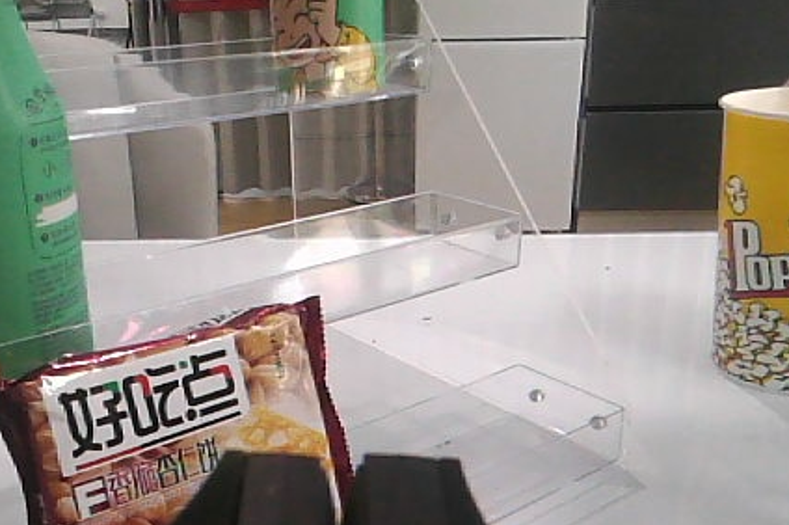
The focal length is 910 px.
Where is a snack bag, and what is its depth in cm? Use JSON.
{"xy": [114, 436], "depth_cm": 34.1}
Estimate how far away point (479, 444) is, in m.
0.533
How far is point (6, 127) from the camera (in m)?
0.336
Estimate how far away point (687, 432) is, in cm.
54.2
